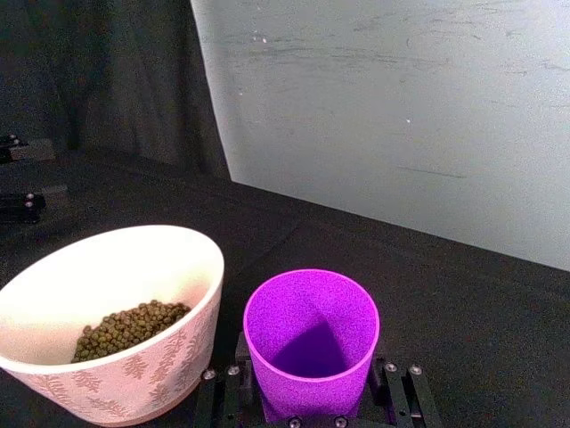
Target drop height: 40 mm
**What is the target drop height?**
The target drop height is 40 mm.

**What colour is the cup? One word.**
Purple

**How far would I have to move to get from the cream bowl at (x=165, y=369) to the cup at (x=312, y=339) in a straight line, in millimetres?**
roughly 83 mm

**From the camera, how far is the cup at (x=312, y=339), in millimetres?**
roughly 165 mm

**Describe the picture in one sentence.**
A purple cup held by a black gripper is beside a pale patterned bowl of small round green pellets on a black cloth, with a grey panel behind.

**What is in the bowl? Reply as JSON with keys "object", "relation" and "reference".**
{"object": "small round green pellets", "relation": "in", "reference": "bowl"}

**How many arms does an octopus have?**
Eight arms

